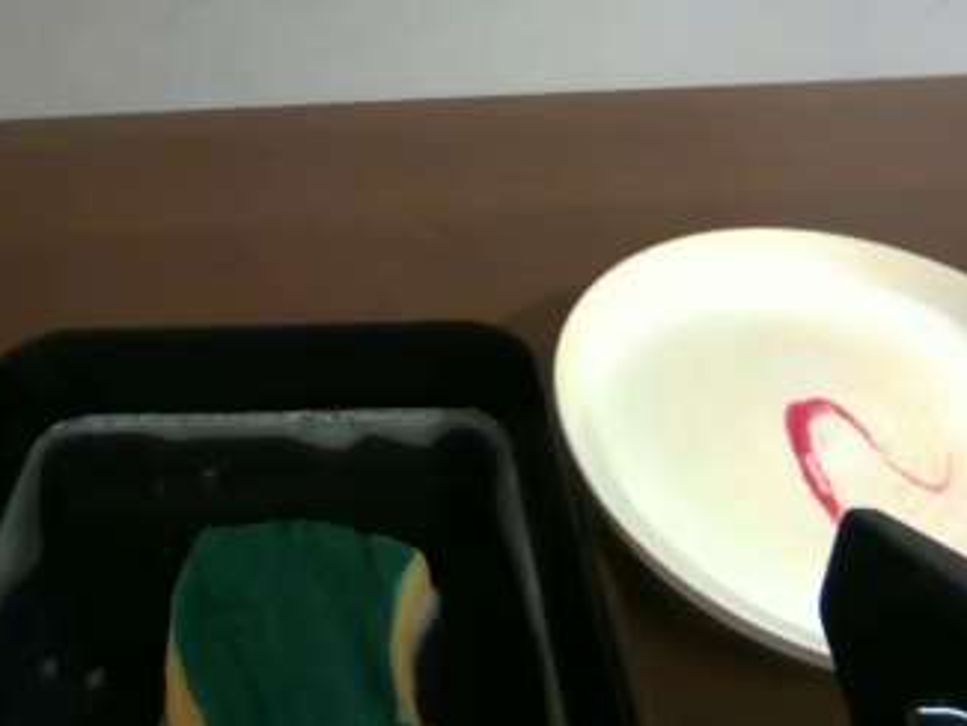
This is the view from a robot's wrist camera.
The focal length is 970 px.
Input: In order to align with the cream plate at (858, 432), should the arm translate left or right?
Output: right
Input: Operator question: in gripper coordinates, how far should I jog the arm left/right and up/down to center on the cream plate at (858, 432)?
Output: 0.18 m right / 0.14 m down
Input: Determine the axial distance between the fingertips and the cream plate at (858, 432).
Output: 0.20 m
